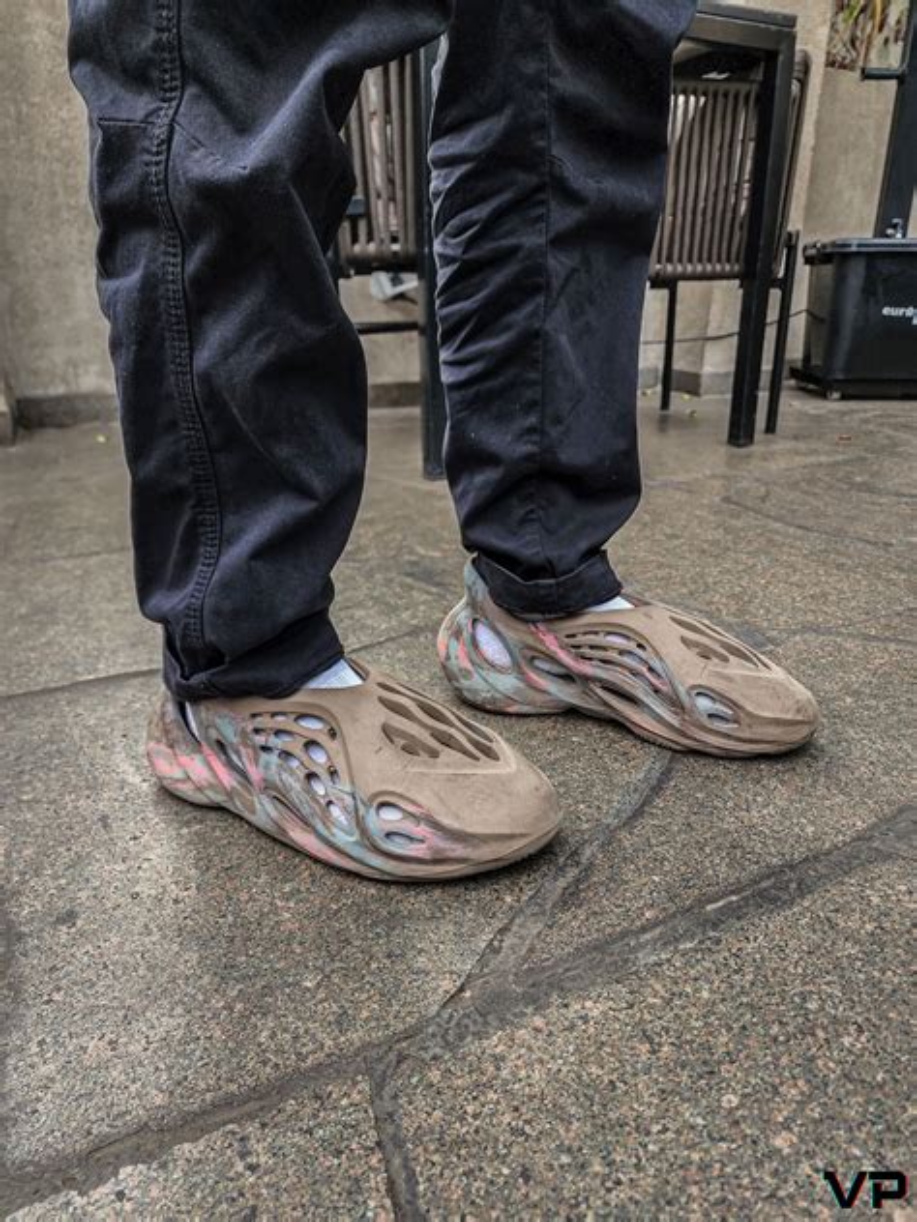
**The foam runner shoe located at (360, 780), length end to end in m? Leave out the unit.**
0.28

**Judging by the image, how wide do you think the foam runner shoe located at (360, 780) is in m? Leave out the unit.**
0.13

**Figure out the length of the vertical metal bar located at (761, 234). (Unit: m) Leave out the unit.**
0.65

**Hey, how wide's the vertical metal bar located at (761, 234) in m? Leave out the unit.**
0.04

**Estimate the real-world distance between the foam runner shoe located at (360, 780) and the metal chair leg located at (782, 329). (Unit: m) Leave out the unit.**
1.48

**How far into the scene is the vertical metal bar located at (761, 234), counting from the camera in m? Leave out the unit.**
1.76

